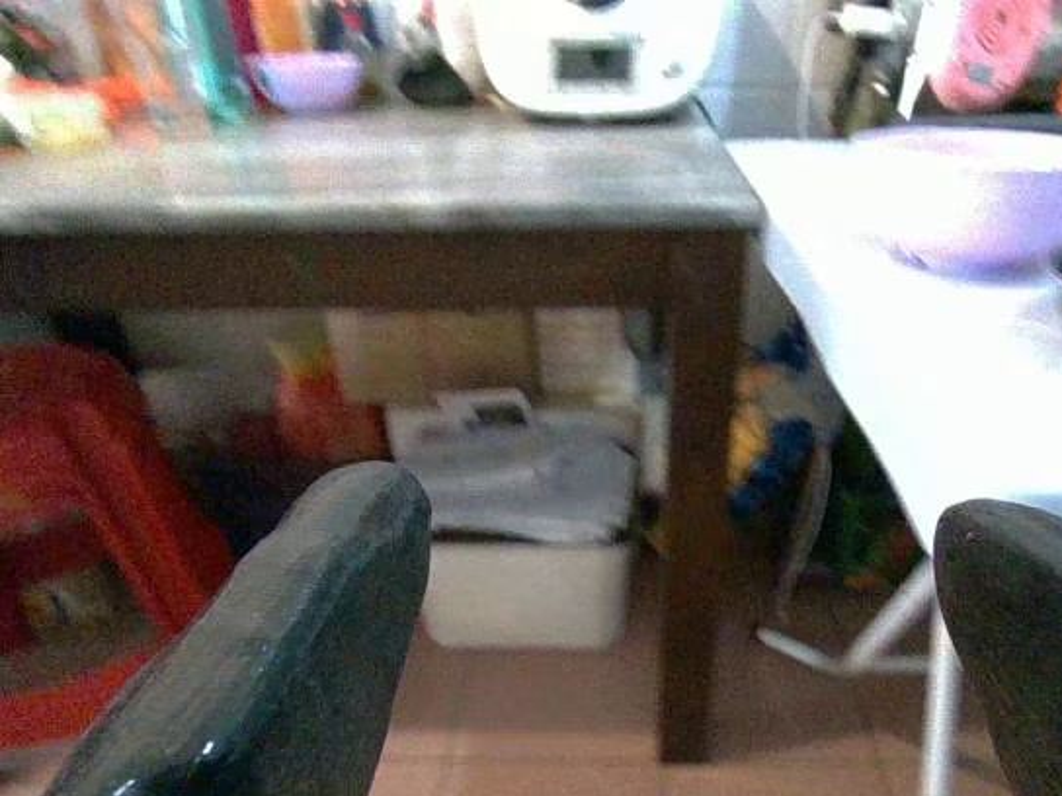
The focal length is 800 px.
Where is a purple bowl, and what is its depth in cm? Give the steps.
Position in the image: (301, 82)
Endpoints: (256, 82), (360, 82)
Apparent span = 360 - 256 = 104 px
Actual span ≈ 12.5 cm
Depth = focal length * actual span / apparent span = 800 * 12.5 / 104 = 96.2 cm
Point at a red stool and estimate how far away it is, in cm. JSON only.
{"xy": [92, 492], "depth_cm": 89.8}
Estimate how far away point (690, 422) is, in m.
0.735
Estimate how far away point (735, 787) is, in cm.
97.9
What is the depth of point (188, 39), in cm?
86.3
